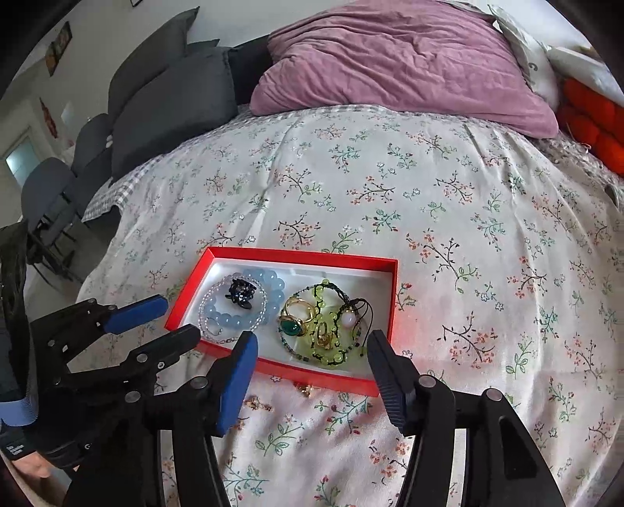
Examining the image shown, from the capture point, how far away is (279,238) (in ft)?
0.922

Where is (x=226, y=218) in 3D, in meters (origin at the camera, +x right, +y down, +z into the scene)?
(-0.123, -0.079, 0.318)

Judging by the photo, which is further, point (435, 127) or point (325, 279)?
point (435, 127)

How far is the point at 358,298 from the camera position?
0.172 meters

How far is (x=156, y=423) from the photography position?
0.057 meters

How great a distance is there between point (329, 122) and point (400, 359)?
40.9 cm

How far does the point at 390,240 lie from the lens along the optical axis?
243 mm

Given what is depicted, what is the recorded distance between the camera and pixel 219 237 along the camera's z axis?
30.0cm

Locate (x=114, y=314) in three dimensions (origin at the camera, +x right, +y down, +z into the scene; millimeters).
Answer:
(-146, 29, 131)

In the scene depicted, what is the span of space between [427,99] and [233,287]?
53.5 cm

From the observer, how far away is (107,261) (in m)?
0.390

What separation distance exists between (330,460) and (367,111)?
1.722 feet

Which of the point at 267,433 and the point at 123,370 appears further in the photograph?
the point at 267,433

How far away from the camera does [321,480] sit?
5.21 inches

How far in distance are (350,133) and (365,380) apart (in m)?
0.352

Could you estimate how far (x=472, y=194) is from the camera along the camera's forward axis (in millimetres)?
250

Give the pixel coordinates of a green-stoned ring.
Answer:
(295, 326)

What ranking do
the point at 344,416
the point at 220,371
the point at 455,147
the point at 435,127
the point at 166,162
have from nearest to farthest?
1. the point at 220,371
2. the point at 344,416
3. the point at 455,147
4. the point at 435,127
5. the point at 166,162
